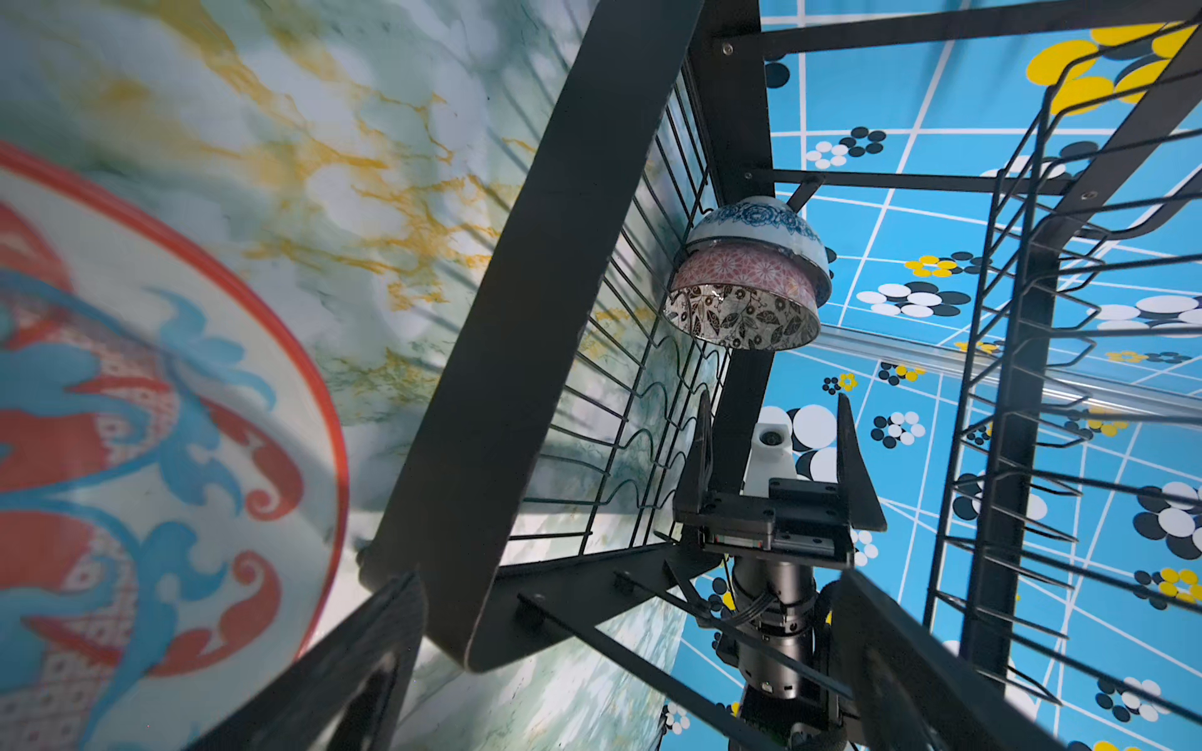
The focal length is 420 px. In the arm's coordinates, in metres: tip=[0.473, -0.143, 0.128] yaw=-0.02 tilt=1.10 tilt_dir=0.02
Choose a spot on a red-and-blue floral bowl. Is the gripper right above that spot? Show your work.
Red-and-blue floral bowl: pixel (163, 455)
Spot straight below the gripper: (330, 451)
Error right in the picture ≈ -0.033 m
Error up in the picture ≈ 0.020 m
Picture right, in the arm's axes = (cos(yaw), sin(yaw)) = (cos(-0.02), sin(-0.02)) = (1.000, -0.020)
Picture up, in the arm's axes = (-sin(yaw), cos(yaw)) = (0.020, 1.000)
Move = error right × picture right + error up × picture up = -0.033 × (1.000, -0.020) + 0.020 × (0.020, 1.000) = (-0.033, 0.021) m
Target = tip + move = (0.473, -0.143) + (-0.033, 0.021) = (0.440, -0.122) m
Distance to move = √((-0.033)² + 0.021²) = 0.039 m
Lined up (within 0.02 m)? 0.039 ≥ 0.02, so no
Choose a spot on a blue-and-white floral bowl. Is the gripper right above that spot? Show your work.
Blue-and-white floral bowl: pixel (755, 224)
Spot straight below the gripper: (330, 451)
Error right in the picture ≈ 0.246 m
Error up in the picture ≈ 0.041 m
Picture right, in the arm's axes = (cos(yaw), sin(yaw)) = (cos(-0.02), sin(-0.02)) = (1.000, -0.020)
Picture up, in the arm's axes = (-sin(yaw), cos(yaw)) = (0.020, 1.000)
Move = error right × picture right + error up × picture up = 0.246 × (1.000, -0.020) + 0.041 × (0.020, 1.000) = (0.247, 0.036) m
Target = tip + move = (0.473, -0.143) + (0.247, 0.036) = (0.720, -0.107) m
Distance to move = √(0.247² + 0.036²) = 0.250 m
Lined up (within 0.02 m)? 0.250 ≥ 0.02, so no
